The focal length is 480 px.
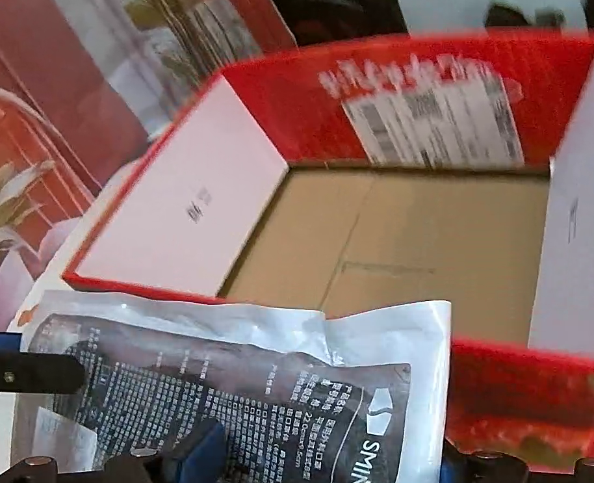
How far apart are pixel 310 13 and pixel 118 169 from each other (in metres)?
0.55

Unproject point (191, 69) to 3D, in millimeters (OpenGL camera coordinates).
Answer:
(-170, 282, -742)

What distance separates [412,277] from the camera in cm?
33.3

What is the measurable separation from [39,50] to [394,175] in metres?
0.47

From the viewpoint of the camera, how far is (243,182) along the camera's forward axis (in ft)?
1.37

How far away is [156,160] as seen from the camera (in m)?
0.35

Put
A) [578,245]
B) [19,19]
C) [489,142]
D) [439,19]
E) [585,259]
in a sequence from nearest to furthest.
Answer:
[585,259], [578,245], [489,142], [19,19], [439,19]

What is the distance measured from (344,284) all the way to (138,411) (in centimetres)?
21.5

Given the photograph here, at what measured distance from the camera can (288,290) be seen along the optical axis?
1.221 ft

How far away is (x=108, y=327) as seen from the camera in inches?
7.51

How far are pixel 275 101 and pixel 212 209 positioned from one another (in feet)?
0.35

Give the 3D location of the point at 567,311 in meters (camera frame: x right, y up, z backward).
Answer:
(0.123, -0.028, -0.196)

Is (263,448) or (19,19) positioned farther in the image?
(19,19)

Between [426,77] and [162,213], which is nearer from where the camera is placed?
[426,77]

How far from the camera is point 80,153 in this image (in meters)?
0.60

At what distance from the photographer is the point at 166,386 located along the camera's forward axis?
160 mm

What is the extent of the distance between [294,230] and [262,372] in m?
0.27

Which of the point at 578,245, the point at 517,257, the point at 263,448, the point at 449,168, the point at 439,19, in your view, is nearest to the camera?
the point at 263,448

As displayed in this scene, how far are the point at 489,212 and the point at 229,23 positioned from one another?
625 mm

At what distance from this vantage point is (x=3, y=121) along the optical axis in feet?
1.65

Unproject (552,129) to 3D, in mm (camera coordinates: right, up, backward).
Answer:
(178, 86, -305)

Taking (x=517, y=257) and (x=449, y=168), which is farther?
(x=449, y=168)

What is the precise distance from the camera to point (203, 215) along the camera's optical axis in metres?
0.39
